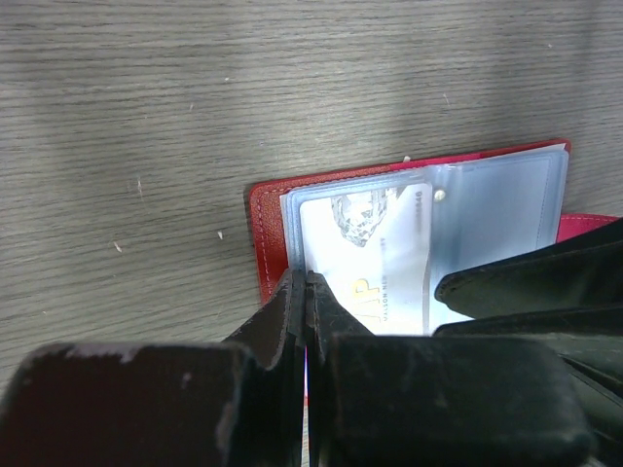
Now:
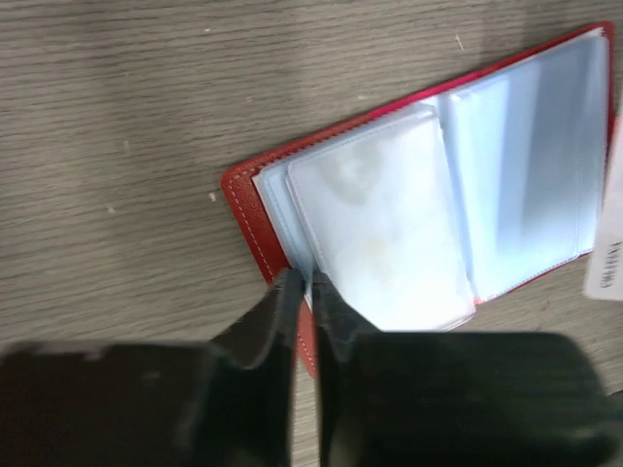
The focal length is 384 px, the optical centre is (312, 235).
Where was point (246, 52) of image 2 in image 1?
[262, 100]
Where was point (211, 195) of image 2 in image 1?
[220, 232]
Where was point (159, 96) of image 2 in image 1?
[175, 139]
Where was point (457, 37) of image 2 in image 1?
[445, 94]
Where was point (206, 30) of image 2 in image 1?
[226, 79]
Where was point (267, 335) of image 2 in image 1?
on the gripper
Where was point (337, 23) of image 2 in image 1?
[344, 78]
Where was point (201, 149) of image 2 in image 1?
[213, 189]
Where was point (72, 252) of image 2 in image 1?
[73, 291]
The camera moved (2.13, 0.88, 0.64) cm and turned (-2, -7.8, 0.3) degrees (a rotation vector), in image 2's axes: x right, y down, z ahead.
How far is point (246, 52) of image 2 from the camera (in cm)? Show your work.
Same point in image 1: (262, 100)
Lens distortion: small
With the camera's turn undone = (262, 100) rotated by (2, 7.8, -0.3) degrees = (314, 86)
Disparity in x = 314 - 246 = 68 px
Pixels from centre = 314 - 312 = 2 px
Depth = (focal length * move right - pixels from centre * move ahead) / disparity = (384 * 2.13 - 2 * 0.64) / 68 = (817.92 - 1.28) / 68 = 816.64 / 68 = 12.0 cm
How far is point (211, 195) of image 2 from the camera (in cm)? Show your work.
Same point in image 1: (220, 232)
Lens distortion: small
With the camera's turn undone = (220, 232) rotated by (2, 7.8, -0.3) degrees = (274, 219)
Disparity in x = 274 - 211 = 63 px
Pixels from centre = 274 - 312 = -38 px
Depth = (focal length * move right - pixels from centre * move ahead) / disparity = (384 * 2.13 - (-38) * 0.64) / 63 = (817.92 - (-24.32)) / 63 = 842.24 / 63 = 13.4 cm
